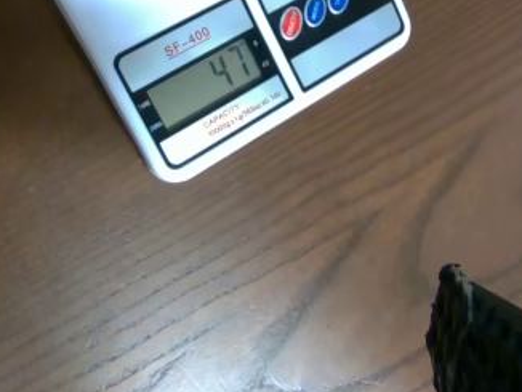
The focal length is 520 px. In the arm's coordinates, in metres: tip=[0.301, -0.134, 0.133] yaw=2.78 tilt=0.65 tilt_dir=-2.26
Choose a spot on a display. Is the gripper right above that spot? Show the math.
Display: pixel (226, 69)
Going straight down, the gripper lands at: (112, 246)
Error right in the picture ≈ 0.045 m
Error up in the picture ≈ 0.078 m
Picture right, in the arm's axes = (cos(yaw), sin(yaw)) = (cos(2.78), sin(2.78)) = (-0.935, 0.354)
Picture up, in the arm's axes = (-sin(yaw), cos(yaw)) = (-0.354, -0.935)
Move = error right · picture right + error up · picture up = 0.045 · (-0.935, 0.354) + 0.078 · (-0.354, -0.935) = (-0.070, -0.057) m
New position = tip + move = (0.301, -0.134) + (-0.070, -0.057) = (0.231, -0.191) m
Length of the move = √((-0.070)² + (-0.057)²) = 0.090 m
Lined up (within 0.02 m)? 0.090 ≥ 0.02, so no
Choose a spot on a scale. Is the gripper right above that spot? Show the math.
Scale: pixel (229, 24)
Going straight down, the gripper lands at: (112, 246)
Error right in the picture ≈ 0.046 m
Error up in the picture ≈ 0.098 m
Picture right, in the arm's axes = (cos(yaw), sin(yaw)) = (cos(2.78), sin(2.78)) = (-0.935, 0.354)
Picture up, in the arm's axes = (-sin(yaw), cos(yaw)) = (-0.354, -0.935)
Move = error right · picture right + error up · picture up = 0.046 · (-0.935, 0.354) + 0.098 · (-0.354, -0.935) = (-0.078, -0.075) m
New position = tip + move = (0.301, -0.134) + (-0.078, -0.075) = (0.223, -0.209) m
Length of the move = √((-0.078)² + (-0.075)²) = 0.108 m
Lined up (within 0.02 m)? 0.108 ≥ 0.02, so no
